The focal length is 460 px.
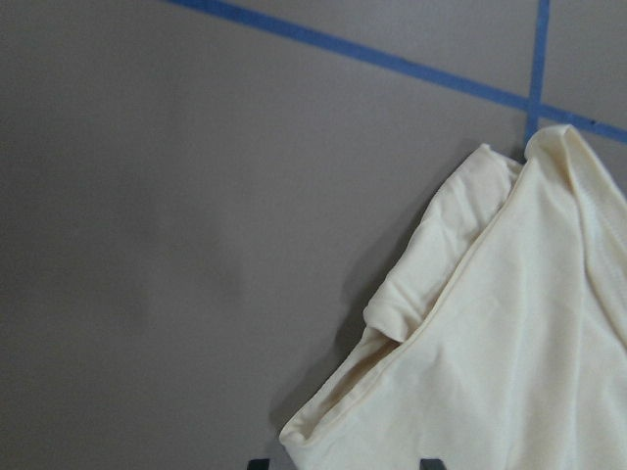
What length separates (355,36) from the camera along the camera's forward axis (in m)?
0.260

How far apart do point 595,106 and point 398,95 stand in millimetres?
154

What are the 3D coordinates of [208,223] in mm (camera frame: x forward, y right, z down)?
(241, -56, -7)

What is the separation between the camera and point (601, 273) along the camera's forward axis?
311 mm

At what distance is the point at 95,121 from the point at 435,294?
203 millimetres

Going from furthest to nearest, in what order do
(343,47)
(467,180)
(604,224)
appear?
(604,224), (467,180), (343,47)

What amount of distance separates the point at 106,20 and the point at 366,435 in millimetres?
255

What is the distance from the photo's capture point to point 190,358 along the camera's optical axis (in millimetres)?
237

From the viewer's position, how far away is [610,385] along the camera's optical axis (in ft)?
1.036

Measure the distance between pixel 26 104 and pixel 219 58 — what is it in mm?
96

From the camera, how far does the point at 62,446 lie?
220 mm

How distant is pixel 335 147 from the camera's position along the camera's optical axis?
0.262m

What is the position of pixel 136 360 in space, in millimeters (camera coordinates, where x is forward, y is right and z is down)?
(230, -89, 62)

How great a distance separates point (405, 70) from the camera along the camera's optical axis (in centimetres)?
27.1

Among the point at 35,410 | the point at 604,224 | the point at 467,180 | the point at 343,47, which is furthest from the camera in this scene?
the point at 604,224

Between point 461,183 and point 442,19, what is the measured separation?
4.02 inches

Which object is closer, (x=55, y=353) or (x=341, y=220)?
(x=55, y=353)

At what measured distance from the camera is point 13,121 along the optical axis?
0.217 m

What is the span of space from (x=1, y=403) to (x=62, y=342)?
0.038 meters

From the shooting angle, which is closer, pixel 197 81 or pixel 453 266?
pixel 197 81

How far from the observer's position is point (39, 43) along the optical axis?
221 millimetres

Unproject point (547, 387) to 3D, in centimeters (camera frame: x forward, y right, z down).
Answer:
(29.2, 15.0, 9.6)

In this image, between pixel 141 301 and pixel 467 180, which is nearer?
pixel 141 301
